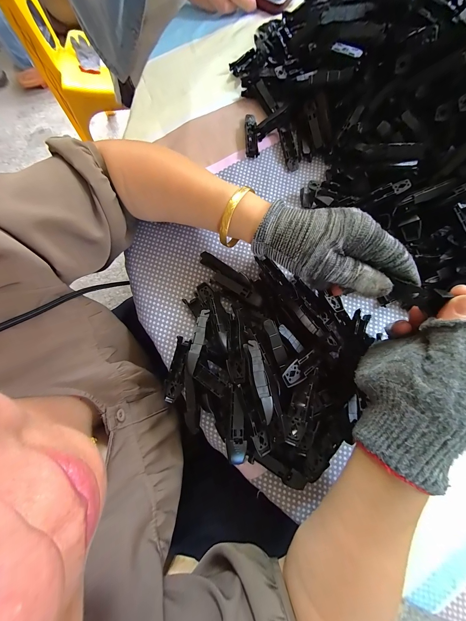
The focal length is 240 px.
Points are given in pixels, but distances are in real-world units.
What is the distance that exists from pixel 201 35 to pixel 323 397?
0.57m

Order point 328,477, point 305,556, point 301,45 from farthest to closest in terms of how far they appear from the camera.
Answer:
1. point 301,45
2. point 328,477
3. point 305,556

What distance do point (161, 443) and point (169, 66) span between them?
0.52m

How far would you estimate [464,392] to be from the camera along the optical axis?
0.490ft

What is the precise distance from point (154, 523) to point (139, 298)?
22.1 centimetres

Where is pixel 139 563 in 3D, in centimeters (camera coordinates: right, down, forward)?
(-7.0, 18.9, 17.7)

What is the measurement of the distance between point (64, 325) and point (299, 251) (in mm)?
217

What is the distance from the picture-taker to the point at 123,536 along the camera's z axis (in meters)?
0.18

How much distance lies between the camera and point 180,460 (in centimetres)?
28.0

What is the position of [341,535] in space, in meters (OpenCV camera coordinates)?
(0.081, 0.168, 0.178)

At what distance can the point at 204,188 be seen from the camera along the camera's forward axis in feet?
0.71

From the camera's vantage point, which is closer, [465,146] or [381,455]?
[381,455]

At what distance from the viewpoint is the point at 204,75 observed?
34.8 cm

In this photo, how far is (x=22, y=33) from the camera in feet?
2.66

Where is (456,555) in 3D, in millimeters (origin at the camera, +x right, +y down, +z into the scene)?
(220, 242, 235)

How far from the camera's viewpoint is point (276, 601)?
19.5 centimetres

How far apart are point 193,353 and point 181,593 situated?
0.628ft

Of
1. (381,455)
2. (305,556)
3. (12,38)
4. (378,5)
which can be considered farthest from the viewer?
(12,38)

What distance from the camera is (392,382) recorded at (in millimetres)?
177

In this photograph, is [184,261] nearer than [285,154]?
Yes

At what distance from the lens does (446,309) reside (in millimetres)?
170

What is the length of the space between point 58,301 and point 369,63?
426 millimetres

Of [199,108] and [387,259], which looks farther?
[199,108]
